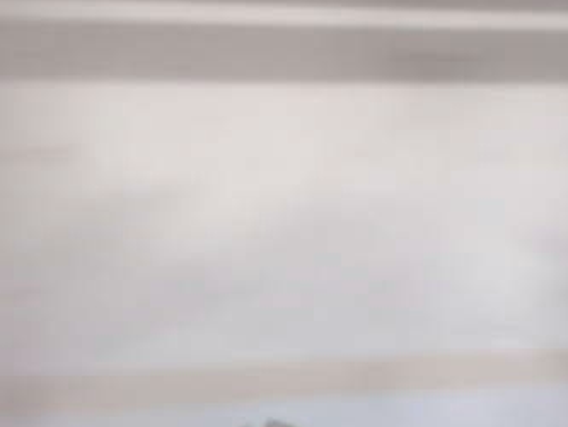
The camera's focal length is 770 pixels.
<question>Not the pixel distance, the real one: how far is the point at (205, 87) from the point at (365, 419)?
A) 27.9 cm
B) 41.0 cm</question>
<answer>A</answer>
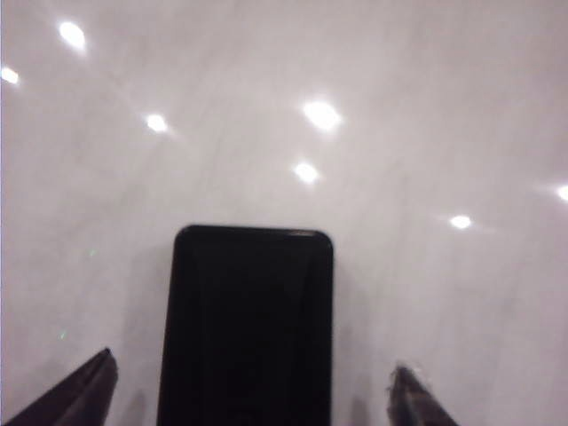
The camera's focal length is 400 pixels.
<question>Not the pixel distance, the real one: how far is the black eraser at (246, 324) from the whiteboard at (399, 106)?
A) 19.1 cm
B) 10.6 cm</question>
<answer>B</answer>
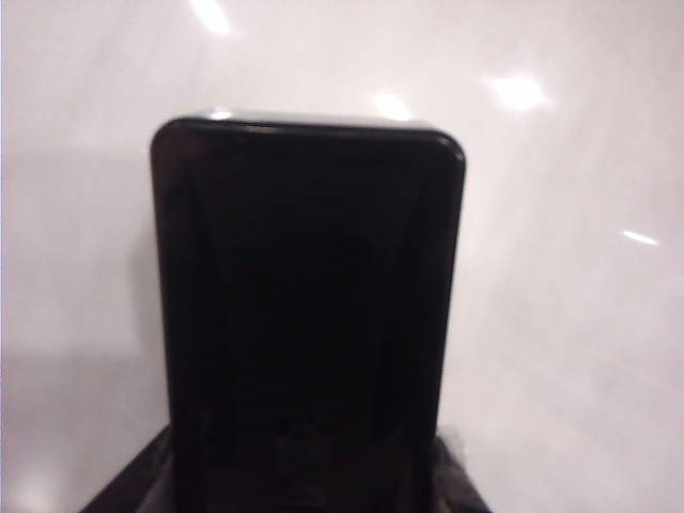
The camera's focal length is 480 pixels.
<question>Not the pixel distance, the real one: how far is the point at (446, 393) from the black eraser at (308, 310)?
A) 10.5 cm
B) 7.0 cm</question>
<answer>A</answer>
